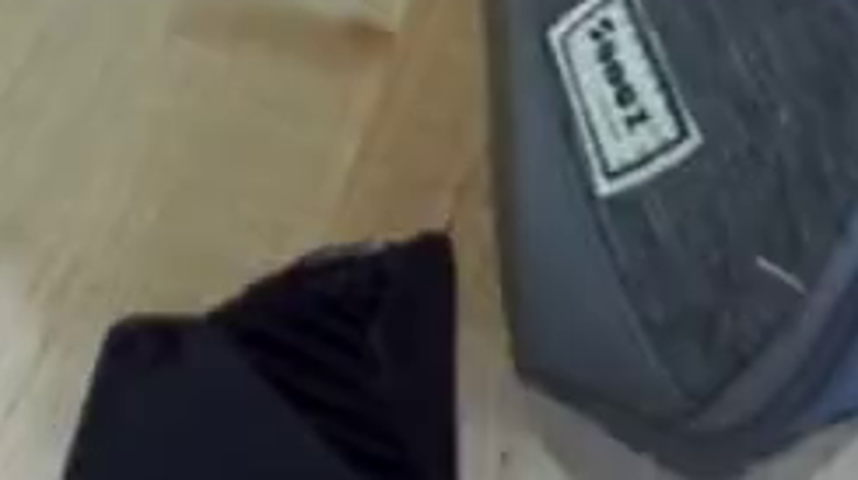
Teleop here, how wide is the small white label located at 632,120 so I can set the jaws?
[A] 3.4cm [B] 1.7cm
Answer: B
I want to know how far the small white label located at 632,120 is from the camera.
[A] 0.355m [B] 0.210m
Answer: B
